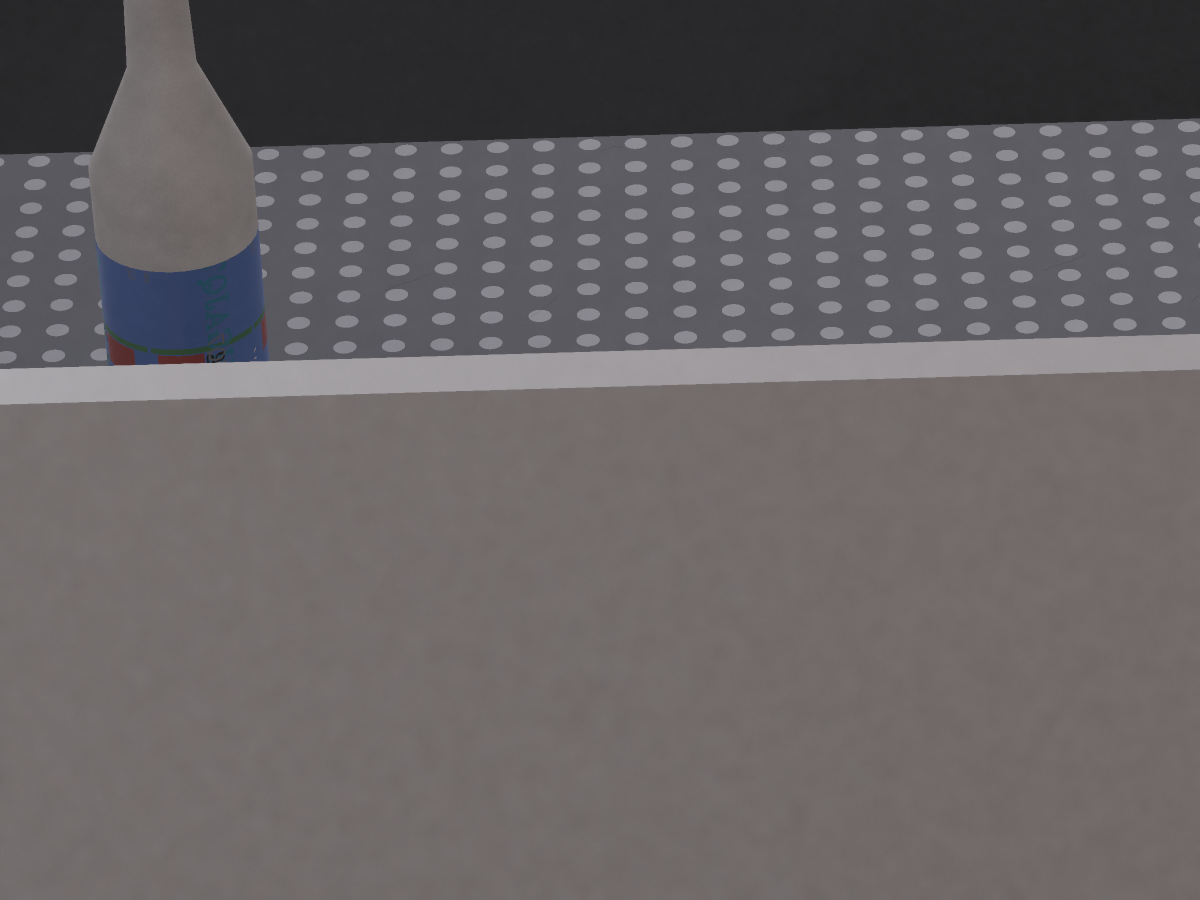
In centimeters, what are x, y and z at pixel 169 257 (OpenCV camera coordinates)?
(-19.7, -8.8, 253.4)

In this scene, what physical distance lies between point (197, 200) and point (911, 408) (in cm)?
91.1

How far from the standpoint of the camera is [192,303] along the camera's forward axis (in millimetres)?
2549

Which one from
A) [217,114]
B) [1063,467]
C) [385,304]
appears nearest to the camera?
[1063,467]

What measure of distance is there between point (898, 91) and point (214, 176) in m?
1.873

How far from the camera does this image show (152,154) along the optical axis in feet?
8.253

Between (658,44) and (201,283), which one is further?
(658,44)

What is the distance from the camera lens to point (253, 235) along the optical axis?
2.560 m

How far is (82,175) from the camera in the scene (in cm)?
291.4

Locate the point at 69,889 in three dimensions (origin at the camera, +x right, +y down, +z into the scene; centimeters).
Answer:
(-16.9, 14.0, 176.0)

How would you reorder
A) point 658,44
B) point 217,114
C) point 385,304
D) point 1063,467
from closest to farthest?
point 1063,467 < point 217,114 < point 385,304 < point 658,44

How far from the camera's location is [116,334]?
101.34 inches

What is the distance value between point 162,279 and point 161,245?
0.060 feet

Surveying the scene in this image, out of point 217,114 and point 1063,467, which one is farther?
point 217,114

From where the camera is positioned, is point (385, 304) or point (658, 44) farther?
point (658, 44)

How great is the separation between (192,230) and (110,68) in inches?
75.41

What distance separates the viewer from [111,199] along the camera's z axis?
8.297 ft

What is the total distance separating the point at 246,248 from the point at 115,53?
1914 mm

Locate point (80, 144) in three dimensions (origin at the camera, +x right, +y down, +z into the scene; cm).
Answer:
(-40.6, -23.9, 432.1)

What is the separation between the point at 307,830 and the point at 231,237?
82.9 centimetres

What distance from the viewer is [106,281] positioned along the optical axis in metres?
2.563

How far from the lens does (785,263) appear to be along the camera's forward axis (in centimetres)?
281.4

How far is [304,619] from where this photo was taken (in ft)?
5.584
